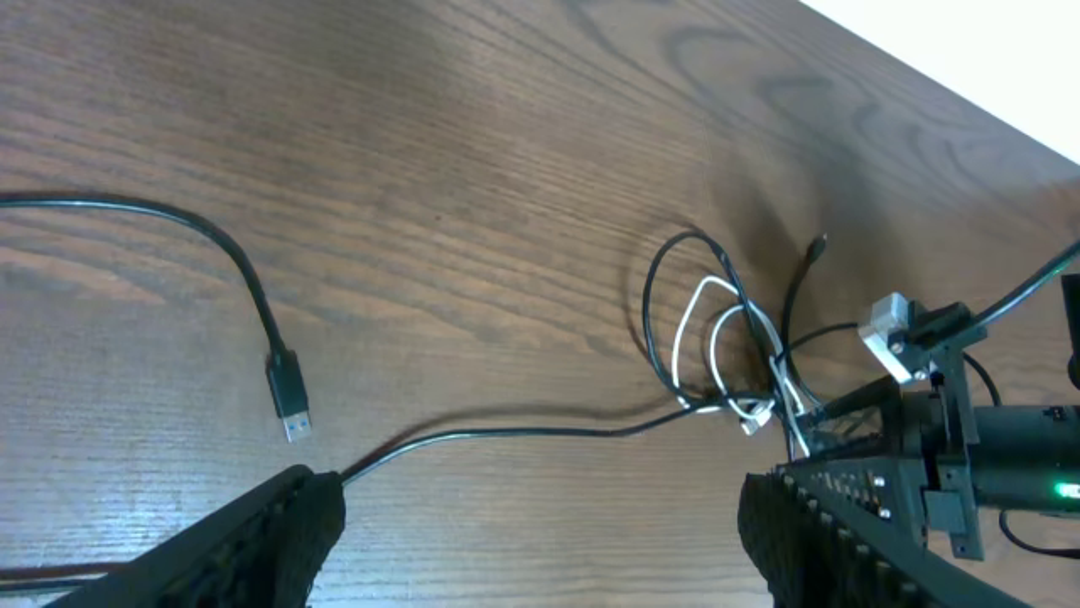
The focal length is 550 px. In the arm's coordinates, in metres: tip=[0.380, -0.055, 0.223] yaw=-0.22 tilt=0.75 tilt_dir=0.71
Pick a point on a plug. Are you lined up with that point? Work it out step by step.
Plug: pixel (291, 406)
Going straight down, the gripper lands at: (334, 409)
Gap right in the image ≈ -0.022 m
Gap up in the image ≈ 0.003 m
Image right, in the arm's axes = (cos(yaw), sin(yaw)) = (cos(-0.22), sin(-0.22)) = (0.976, -0.218)
Image up, in the arm's axes = (-sin(yaw), cos(yaw)) = (0.218, 0.976)
Move = gap right × image right + gap up × image up = -0.022 × (0.976, -0.218) + 0.003 × (0.218, 0.976) = (-0.021, 0.008) m
Target = tip + move = (0.380, -0.055) + (-0.021, 0.008) = (0.359, -0.047) m
Distance to move = √((-0.021)² + 0.008²) = 0.022 m
Lined up (within 0.02 m)? 0.022 ≥ 0.02, so no
